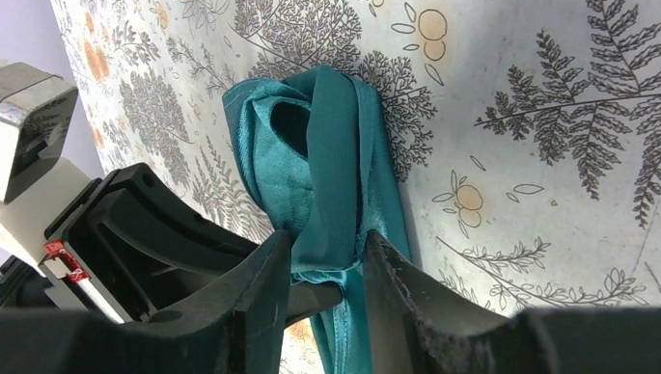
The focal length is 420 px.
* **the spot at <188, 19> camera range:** 10.1 inches
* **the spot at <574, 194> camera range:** 4.7 inches
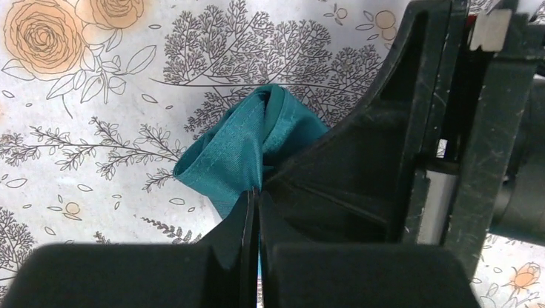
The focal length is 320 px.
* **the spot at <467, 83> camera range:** 3.9 inches
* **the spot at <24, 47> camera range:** 6.2 inches
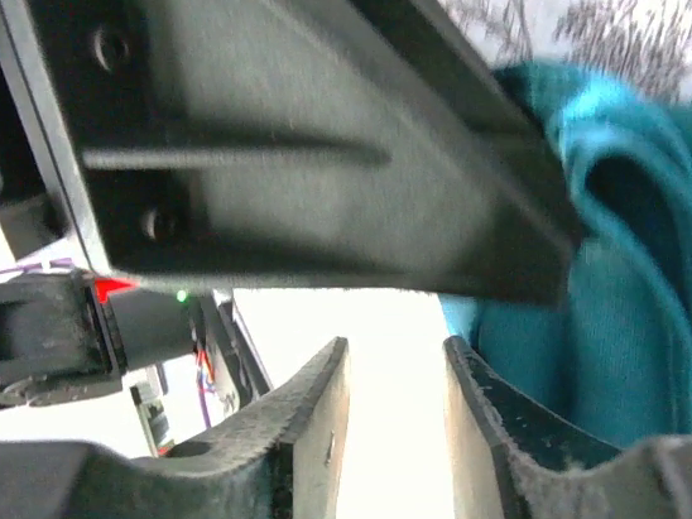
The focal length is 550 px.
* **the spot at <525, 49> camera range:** 4.4 inches
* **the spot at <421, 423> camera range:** 7.3 inches
